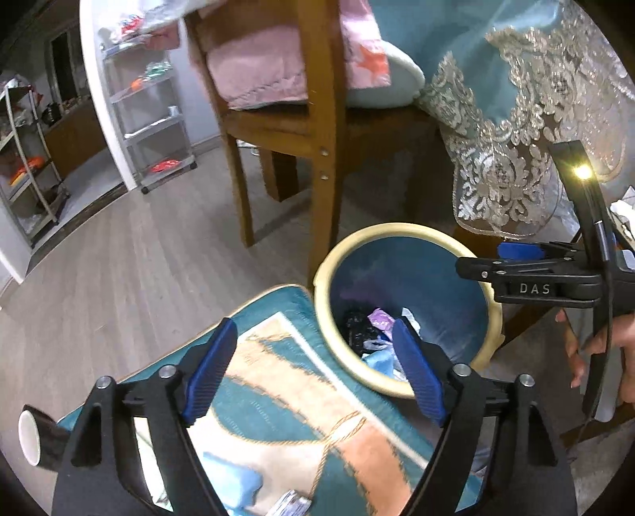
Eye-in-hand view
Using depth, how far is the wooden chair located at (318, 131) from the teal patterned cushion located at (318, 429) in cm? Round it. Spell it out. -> thirty-five centimetres
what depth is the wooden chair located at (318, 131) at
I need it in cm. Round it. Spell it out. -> twenty-nine centimetres
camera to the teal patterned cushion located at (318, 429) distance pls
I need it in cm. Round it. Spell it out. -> twenty-one centimetres
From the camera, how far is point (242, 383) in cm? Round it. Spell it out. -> twenty-five centimetres
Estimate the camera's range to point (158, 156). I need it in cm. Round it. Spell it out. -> one hundred ten centimetres
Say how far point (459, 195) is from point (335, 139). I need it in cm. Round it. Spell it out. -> twenty-two centimetres
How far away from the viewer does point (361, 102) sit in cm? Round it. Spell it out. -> thirty centimetres
